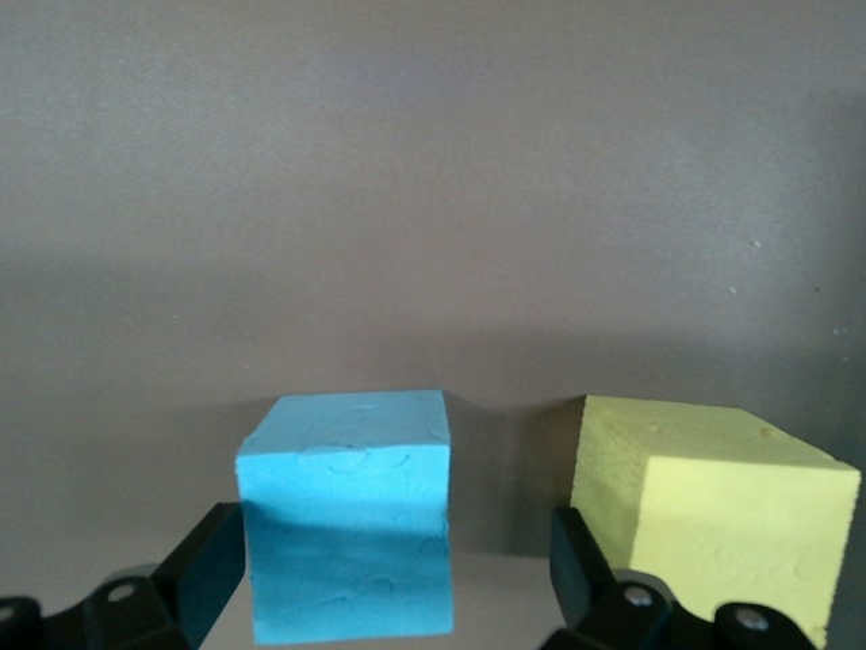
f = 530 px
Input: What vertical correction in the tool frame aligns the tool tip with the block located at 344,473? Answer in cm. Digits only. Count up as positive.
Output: +2.0
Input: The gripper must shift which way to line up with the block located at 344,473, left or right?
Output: left
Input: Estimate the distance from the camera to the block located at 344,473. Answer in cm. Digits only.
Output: 14.7
